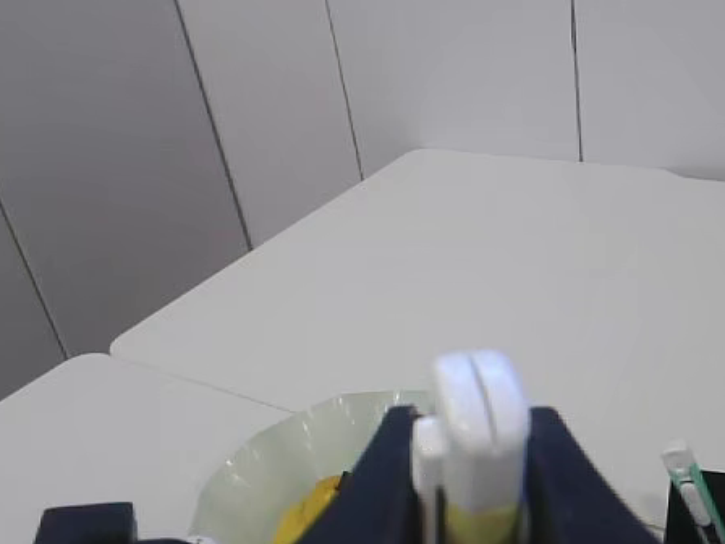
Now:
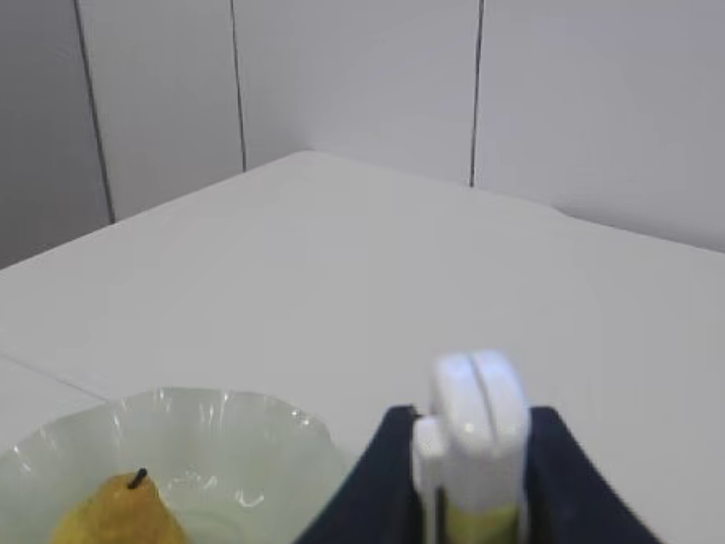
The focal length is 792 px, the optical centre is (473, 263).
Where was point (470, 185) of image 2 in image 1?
[579, 160]
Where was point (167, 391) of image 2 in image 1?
[345, 397]
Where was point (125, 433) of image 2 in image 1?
[314, 438]
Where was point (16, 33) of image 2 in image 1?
[141, 80]
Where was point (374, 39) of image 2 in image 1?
[468, 33]
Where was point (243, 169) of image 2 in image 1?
[359, 175]
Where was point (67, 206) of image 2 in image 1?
[205, 232]
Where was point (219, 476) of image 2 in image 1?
hidden
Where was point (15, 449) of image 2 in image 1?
[228, 462]
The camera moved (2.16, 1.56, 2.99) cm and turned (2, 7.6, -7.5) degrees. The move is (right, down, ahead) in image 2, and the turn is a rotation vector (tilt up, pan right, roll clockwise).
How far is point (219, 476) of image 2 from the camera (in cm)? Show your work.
Same point in image 1: hidden, so can't triangulate
Depth ≈ 54.3 cm
